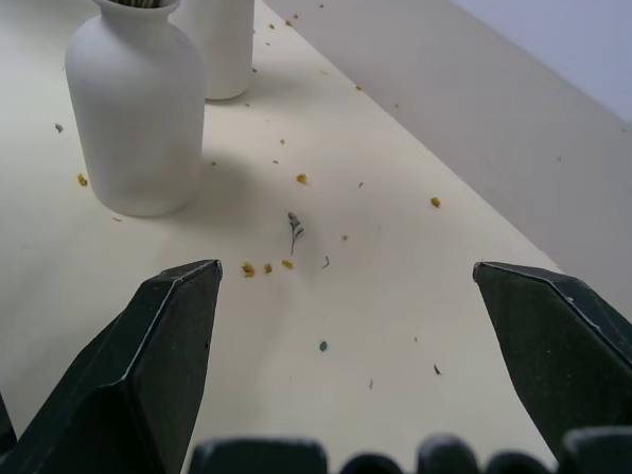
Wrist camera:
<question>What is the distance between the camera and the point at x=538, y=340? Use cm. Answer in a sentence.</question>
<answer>I'd estimate 7.9 cm.</answer>
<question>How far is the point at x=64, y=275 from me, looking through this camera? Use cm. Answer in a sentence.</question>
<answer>The camera is 25.5 cm from the point at x=64, y=275.</answer>
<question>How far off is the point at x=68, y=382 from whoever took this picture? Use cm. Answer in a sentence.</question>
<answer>The point at x=68, y=382 sits about 5.9 cm away.</answer>
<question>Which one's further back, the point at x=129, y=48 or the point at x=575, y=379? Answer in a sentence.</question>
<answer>It would be the point at x=129, y=48.</answer>
